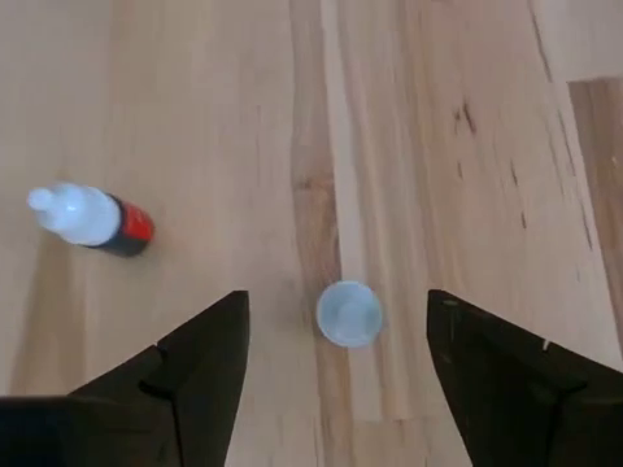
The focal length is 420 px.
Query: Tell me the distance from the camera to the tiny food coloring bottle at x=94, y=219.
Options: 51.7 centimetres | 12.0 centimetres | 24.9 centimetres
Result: 12.0 centimetres
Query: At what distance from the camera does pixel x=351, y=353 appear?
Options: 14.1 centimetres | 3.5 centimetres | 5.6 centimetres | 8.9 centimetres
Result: 14.1 centimetres
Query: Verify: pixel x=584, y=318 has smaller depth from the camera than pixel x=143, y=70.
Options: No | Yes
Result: Yes
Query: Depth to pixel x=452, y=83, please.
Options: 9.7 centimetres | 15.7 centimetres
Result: 15.7 centimetres
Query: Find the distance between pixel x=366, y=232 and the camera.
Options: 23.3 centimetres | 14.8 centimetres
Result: 14.8 centimetres
